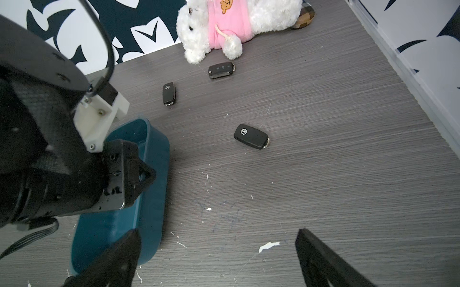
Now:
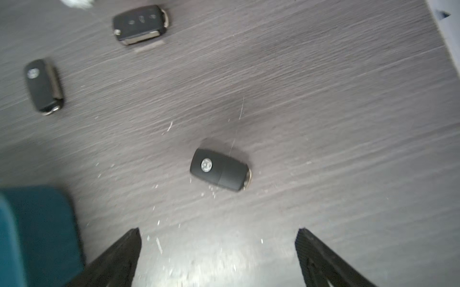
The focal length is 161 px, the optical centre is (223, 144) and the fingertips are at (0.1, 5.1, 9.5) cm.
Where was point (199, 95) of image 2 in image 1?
[245, 101]
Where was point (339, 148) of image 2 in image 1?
[328, 133]
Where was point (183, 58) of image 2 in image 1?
[239, 85]
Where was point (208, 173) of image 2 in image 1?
[244, 136]
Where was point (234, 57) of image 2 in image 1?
[267, 85]
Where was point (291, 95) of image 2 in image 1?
[299, 104]
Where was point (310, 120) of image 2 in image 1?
[310, 117]
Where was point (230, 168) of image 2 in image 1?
[257, 134]
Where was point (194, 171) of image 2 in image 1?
[236, 135]
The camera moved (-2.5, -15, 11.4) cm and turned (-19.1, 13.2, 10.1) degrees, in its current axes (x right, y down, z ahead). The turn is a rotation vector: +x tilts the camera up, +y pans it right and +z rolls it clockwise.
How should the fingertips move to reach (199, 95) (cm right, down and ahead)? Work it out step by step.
In image 1: (245, 101)
Lens distortion: small
With the camera's turn undone = (245, 101) rotated by (19.1, -13.2, -10.1) degrees = (194, 35)
Disparity in y = 35 - 95 = -60 px
Pixels from centre = 35 - 144 = -109 px
Depth = (focal length * move down - pixels from centre * move ahead) / disparity = (161 * (-15) - (-109) * 11.4) / (-60) = (-2415 - (-1242.6)) / (-60) = -1172.4 / (-60) = 19.5 cm
Right of the camera: about -2.8 cm
Down from the camera: about -5.5 cm
From the fingertips = (right, down, depth) - fingertips = (-2.8, -5.5, 19.5) - (0.1, 5.1, 9.5) = (-2.9, -10.6, 10.0) cm
Between the fingers? no
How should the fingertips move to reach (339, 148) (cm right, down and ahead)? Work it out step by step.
In image 1: (328, 133)
Lens distortion: small
With the camera's turn undone = (328, 133) rotated by (19.1, -13.2, -10.1) degrees = (280, 65)
Disparity in y = 65 - 148 = -83 px
Pixels from centre = 65 - 144 = -79 px
Depth = (focal length * move down - pixels from centre * move ahead) / disparity = (161 * (-15) - (-79) * 11.4) / (-83) = (-2415 - (-900.6)) / (-83) = -1514.4 / (-83) = 18.2 cm
Right of the camera = (x - centre x) * depth / focal length = (339 - 223) * 18.2 / 161 = 13.1 cm
Down from the camera = (y - centre y) * depth / focal length = (148 - 144) * 18.2 / 161 = 0.5 cm
From the fingertips = (right, down, depth) - fingertips = (13.1, 0.5, 18.2) - (0.1, 5.1, 9.5) = (13.0, -4.6, 8.7) cm
Between the fingers? no
